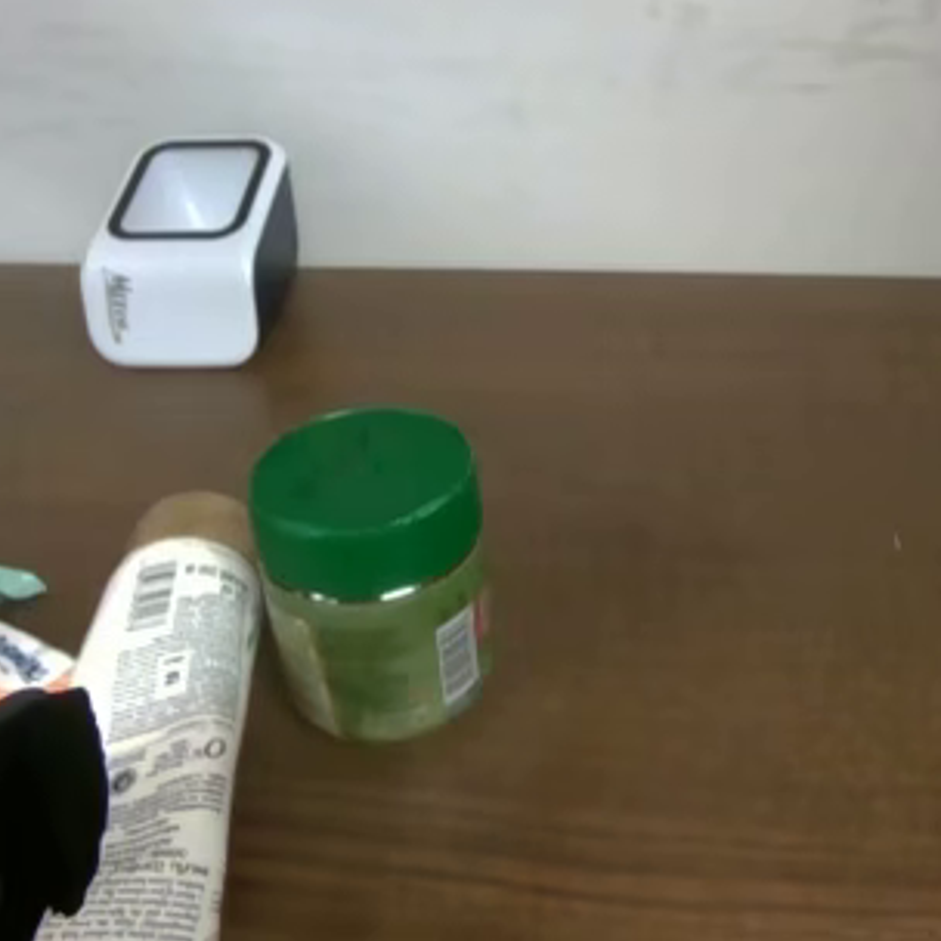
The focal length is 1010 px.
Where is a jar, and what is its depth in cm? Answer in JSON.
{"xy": [366, 481], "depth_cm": 28.6}
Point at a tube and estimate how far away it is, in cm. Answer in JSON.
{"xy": [171, 636], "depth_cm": 28.8}
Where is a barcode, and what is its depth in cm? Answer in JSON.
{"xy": [453, 636], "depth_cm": 29.6}
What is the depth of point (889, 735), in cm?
31.0
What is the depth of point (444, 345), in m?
0.55
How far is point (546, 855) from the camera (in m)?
0.28
